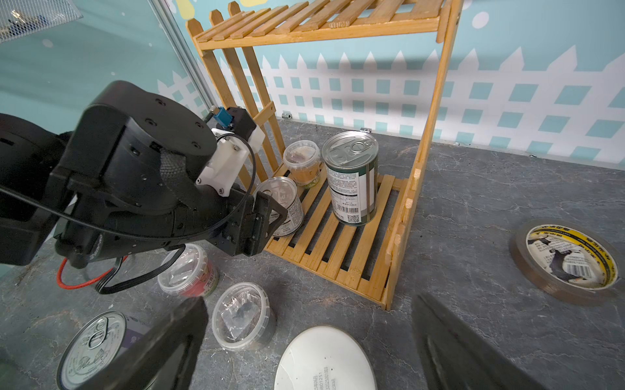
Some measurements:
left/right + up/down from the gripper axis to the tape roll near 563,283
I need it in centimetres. 30.1 centimetres to the right, 12.1 centimetres down
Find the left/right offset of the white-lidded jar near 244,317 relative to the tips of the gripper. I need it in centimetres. 7.9 centimetres to the left
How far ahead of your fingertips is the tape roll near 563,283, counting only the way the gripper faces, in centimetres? 12.5 centimetres
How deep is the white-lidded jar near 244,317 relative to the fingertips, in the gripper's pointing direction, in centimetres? 10.9 centimetres
